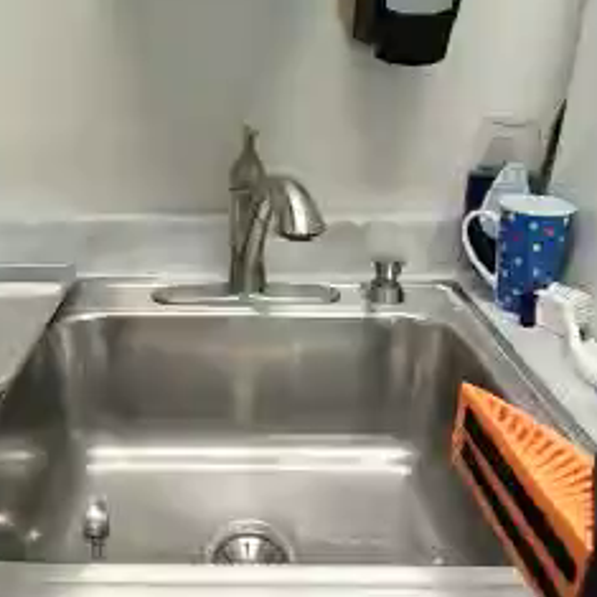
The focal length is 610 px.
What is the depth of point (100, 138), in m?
0.885
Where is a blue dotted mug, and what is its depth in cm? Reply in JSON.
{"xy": [534, 222], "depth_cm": 74.5}
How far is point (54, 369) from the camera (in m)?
0.773
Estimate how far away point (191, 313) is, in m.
0.819
